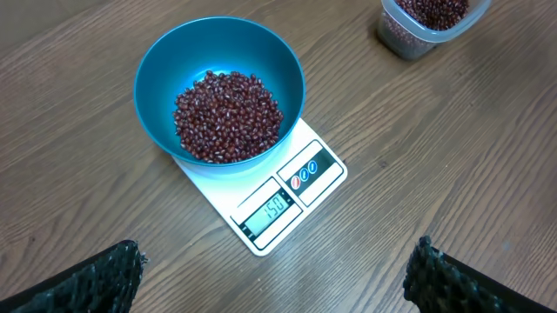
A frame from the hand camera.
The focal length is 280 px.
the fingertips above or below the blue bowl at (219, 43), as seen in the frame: below
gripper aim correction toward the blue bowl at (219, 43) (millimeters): left by 70, up by 47
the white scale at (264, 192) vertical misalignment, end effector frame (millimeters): down by 109
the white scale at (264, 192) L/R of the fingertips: left
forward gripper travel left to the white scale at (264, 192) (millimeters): 207
